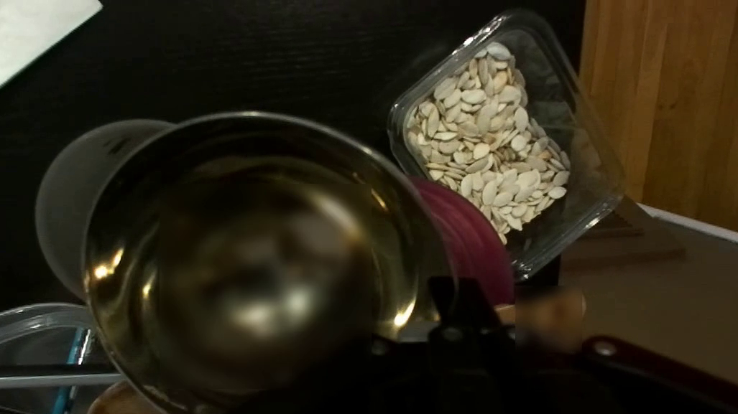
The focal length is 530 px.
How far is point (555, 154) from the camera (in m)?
0.45
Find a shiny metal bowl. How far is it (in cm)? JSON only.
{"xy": [266, 255], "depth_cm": 19.9}
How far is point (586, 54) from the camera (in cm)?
123.2
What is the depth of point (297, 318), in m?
0.21
